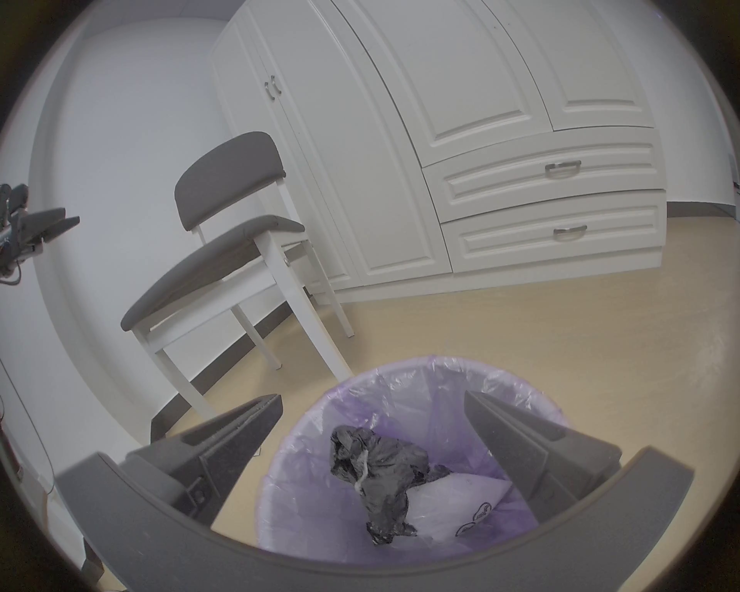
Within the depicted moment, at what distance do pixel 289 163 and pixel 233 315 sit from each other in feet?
2.671

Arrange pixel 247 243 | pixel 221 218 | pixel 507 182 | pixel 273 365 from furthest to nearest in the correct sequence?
pixel 221 218, pixel 273 365, pixel 507 182, pixel 247 243

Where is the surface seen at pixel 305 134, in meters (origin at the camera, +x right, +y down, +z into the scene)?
(-0.246, -0.622, 0.619)

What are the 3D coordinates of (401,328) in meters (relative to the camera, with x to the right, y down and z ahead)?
(0.111, 0.108, 0.673)

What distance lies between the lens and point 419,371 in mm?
180

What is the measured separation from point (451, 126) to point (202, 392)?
1.447 meters

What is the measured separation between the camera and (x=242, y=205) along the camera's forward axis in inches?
39.65

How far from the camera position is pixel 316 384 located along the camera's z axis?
0.575 metres

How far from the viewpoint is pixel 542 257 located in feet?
1.633

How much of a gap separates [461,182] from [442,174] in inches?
2.45

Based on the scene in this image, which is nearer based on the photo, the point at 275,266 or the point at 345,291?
the point at 275,266

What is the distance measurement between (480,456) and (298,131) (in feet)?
3.277

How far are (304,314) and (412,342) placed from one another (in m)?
0.389

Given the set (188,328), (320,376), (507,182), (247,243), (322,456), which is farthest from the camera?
(320,376)

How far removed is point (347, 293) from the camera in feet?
3.291

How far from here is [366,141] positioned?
0.557 m

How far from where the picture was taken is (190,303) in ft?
0.822

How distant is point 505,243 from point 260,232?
648 millimetres

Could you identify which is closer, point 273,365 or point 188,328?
point 188,328

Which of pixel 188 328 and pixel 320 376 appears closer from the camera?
pixel 188 328

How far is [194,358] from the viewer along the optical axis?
75.6 centimetres

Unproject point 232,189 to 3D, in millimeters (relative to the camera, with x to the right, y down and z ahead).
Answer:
(-413, -324, 488)

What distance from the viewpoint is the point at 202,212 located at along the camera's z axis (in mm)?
486
